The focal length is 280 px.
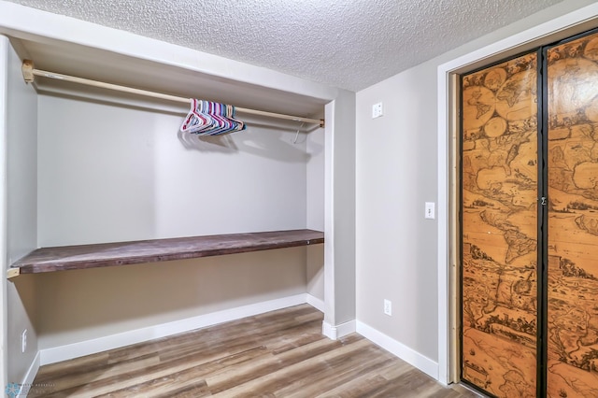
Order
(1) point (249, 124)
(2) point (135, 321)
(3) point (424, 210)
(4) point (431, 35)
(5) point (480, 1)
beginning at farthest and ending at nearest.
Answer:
(1) point (249, 124), (2) point (135, 321), (3) point (424, 210), (4) point (431, 35), (5) point (480, 1)

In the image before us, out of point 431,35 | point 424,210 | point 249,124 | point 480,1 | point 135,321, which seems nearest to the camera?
point 480,1

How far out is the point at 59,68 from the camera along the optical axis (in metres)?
1.89

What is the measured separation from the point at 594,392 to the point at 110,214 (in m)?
3.12

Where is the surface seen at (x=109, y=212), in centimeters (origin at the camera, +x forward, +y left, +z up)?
(222, 149, -11)

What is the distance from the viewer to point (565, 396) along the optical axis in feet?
4.64

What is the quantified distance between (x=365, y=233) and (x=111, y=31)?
2.23 metres

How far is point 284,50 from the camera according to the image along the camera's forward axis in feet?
5.99

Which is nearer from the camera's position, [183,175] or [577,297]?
[577,297]

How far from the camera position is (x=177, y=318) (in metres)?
2.51

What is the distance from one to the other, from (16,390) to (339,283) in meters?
2.14

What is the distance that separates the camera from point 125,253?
1803 millimetres

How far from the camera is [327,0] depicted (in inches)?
52.9

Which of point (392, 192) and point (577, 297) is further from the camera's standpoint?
point (392, 192)

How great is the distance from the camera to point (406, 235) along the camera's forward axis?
2102 mm

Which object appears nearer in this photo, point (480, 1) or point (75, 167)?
point (480, 1)

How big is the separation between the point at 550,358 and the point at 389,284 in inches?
39.0

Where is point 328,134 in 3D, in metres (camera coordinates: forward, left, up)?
(2.45, -0.26, 0.56)

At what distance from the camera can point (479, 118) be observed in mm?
1748

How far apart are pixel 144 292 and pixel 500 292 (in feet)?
8.52

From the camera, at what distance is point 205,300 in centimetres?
264

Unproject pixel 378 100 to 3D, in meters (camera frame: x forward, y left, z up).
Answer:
(2.32, -0.66, 0.81)

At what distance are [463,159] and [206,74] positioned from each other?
179 cm
